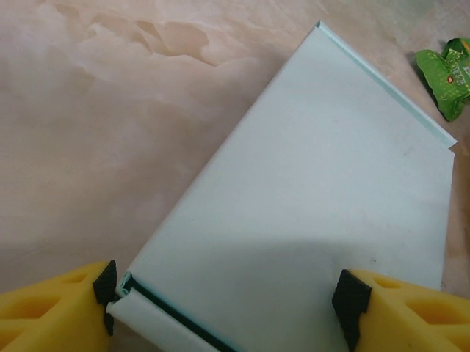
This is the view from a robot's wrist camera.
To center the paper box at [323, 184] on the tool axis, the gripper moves 4 cm to the right and 2 cm up.
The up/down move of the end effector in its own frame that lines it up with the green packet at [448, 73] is 4 cm up.
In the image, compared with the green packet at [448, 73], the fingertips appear lower.
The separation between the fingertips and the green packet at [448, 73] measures 29 cm.
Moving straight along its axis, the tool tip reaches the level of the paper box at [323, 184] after 3 cm.
